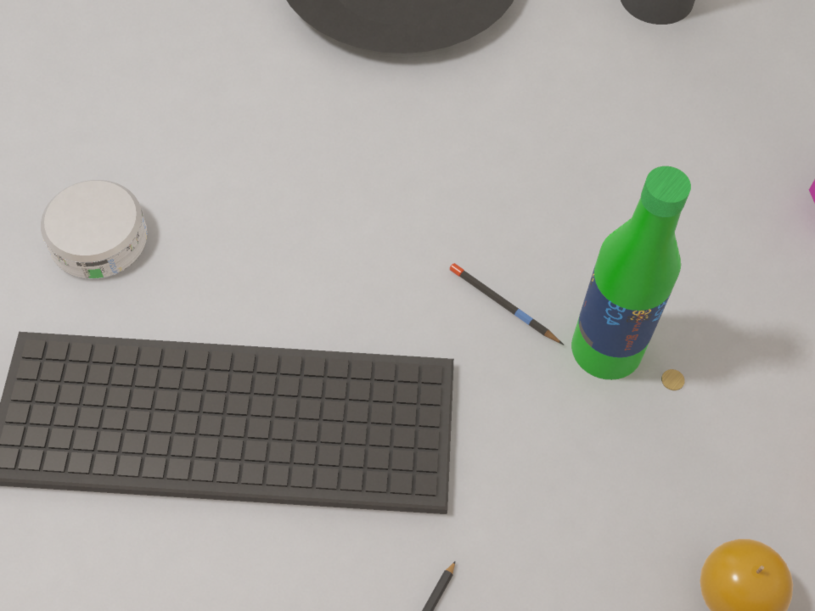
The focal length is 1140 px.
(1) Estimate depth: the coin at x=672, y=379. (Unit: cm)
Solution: about 93.7 centimeters
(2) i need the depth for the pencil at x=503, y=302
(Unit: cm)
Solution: about 96.4 centimeters
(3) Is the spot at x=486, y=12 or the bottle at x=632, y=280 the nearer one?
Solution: the bottle at x=632, y=280
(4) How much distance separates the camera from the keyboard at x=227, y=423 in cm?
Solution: about 89.1 centimeters
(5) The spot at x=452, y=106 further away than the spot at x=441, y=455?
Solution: yep
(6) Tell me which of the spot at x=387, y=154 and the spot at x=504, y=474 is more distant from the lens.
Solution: the spot at x=387, y=154
